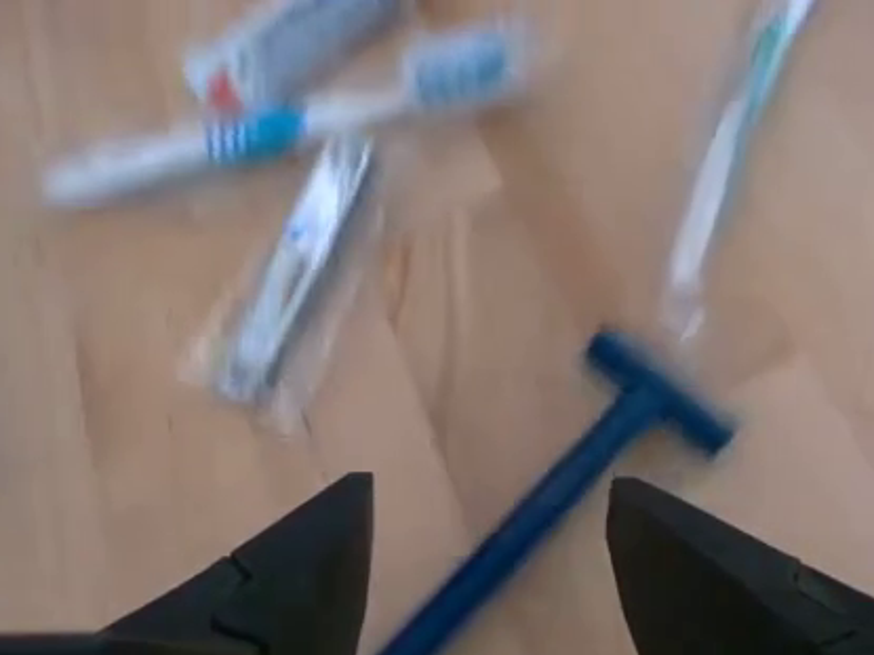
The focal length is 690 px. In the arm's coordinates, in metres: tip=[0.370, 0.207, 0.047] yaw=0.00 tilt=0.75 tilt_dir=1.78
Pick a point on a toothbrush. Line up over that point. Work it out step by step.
Toothbrush: pixel (462, 70)
Spot straight below the gripper: (528, 541)
Offset right in the image ≈ -0.013 m
Offset up in the image ≈ 0.133 m
Image right, in the arm's axes = (cos(yaw), sin(yaw)) = (cos(0.00), sin(0.00)) = (1.000, 0.000)
Image up, in the arm's axes = (-sin(yaw), cos(yaw)) = (0.000, 1.000)
Move = offset right × image right + offset up × image up = -0.013 × (1.000, 0.000) + 0.133 × (0.000, 1.000) = (-0.013, 0.133) m
Goal = tip + move = (0.370, 0.207) + (-0.013, 0.133) = (0.357, 0.340) m
Distance to move = √((-0.013)² + 0.133²) = 0.134 m
Lined up before moving (within 0.02 m)? 0.134 ≥ 0.02, so no
